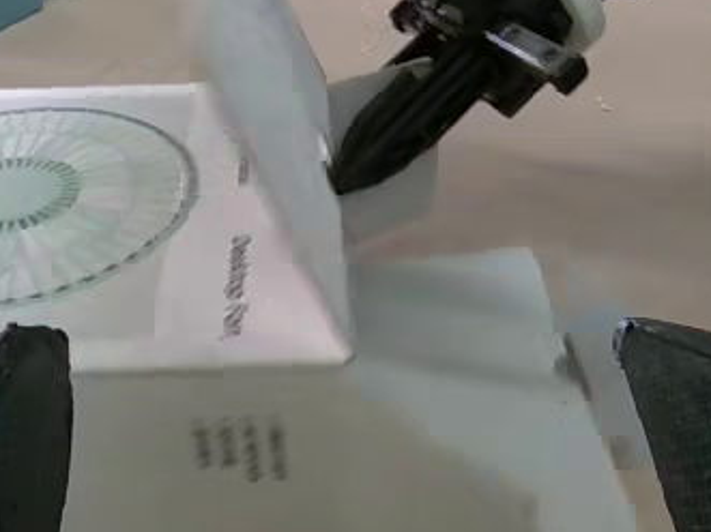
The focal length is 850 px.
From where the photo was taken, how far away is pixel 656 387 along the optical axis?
95 mm

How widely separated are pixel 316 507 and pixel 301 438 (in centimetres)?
2.6

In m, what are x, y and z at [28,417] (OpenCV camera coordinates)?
(-0.032, 0.015, 0.080)

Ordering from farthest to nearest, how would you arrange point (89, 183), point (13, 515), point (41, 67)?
point (41, 67) > point (89, 183) > point (13, 515)

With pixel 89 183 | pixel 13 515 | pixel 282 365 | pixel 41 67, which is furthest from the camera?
pixel 41 67

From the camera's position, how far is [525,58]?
11.84 inches

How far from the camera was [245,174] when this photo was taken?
0.251m

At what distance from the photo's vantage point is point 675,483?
0.304ft

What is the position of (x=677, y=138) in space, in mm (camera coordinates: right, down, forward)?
(163, -65, 443)

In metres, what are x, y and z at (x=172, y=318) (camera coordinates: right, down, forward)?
(-0.044, 0.012, 0.198)

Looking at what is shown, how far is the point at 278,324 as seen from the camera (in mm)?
197

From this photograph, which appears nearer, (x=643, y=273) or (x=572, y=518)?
(x=572, y=518)

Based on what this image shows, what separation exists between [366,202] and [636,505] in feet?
0.470

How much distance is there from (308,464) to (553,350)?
133mm

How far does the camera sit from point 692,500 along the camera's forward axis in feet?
0.291

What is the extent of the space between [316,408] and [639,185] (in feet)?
0.858

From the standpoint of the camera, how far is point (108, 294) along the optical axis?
20.5cm

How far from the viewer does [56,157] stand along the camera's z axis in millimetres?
256

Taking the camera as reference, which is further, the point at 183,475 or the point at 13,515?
the point at 183,475

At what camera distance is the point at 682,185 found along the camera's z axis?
406mm

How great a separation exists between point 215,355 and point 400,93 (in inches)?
6.03

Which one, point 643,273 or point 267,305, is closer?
point 267,305
